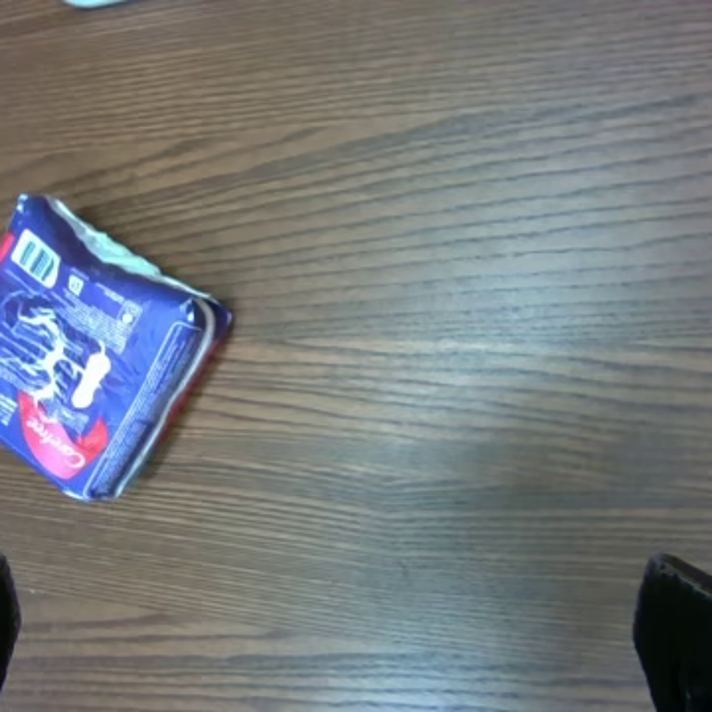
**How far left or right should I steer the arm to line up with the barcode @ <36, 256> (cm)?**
To line the gripper up with the barcode @ <36, 256>, it needs to move 15.5 cm left.

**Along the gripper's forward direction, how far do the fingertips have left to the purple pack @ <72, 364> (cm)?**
Counting only the direction the gripper points, the purple pack @ <72, 364> is ahead of the jaw tips by 23.0 cm.

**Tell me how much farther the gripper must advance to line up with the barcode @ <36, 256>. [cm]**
The approach depth from the fingertips to the barcode @ <36, 256> is about 26.0 cm.

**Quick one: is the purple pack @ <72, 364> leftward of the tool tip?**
Yes.

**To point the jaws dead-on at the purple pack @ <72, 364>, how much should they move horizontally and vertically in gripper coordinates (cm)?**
The in-plane displacement from the gripper axis to the purple pack @ <72, 364> amounts to 13.3 cm left and 7.4 cm down.

